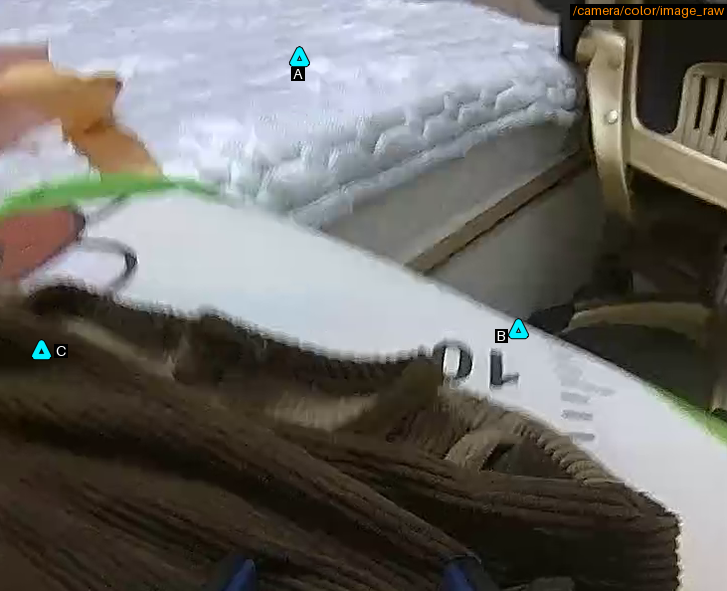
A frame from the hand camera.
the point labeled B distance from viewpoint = 27.5 cm
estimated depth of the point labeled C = 18.1 cm
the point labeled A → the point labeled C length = 65.7 cm
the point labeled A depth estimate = 77.8 cm
